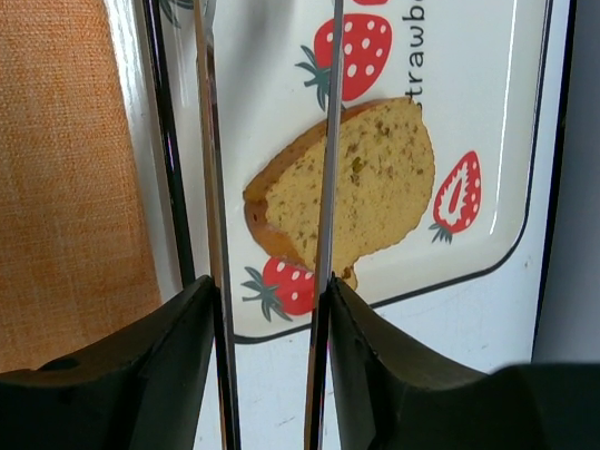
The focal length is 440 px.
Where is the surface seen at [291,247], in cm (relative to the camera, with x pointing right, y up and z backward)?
(-0.5, -1.3, -24.1)

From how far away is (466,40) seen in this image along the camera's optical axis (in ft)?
0.94

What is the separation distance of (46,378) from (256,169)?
0.628ft

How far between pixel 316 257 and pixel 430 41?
153 mm

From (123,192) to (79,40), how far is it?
6.6 cm

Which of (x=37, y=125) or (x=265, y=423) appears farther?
(x=265, y=423)

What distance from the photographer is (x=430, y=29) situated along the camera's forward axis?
0.27 metres

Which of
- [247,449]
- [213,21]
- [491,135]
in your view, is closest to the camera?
[213,21]

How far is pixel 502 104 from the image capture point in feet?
1.03

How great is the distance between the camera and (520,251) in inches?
14.78

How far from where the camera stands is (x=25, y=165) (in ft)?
0.60

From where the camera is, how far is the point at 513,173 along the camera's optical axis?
1.089 feet

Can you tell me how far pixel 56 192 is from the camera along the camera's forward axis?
7.50 inches

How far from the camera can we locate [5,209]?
7.28 inches

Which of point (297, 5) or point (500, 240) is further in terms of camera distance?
point (500, 240)

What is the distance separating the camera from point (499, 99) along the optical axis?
0.31m

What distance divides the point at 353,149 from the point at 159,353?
0.18 m

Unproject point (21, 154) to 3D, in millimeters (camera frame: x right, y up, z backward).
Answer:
(-119, 30, -182)

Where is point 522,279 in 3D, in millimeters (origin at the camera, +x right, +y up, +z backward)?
(197, -48, -388)

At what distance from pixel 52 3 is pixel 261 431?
0.27 meters

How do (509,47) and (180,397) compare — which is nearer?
(180,397)

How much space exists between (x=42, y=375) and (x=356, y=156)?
204 millimetres

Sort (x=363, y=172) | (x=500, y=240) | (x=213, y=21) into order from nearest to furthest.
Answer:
(x=213, y=21) → (x=363, y=172) → (x=500, y=240)
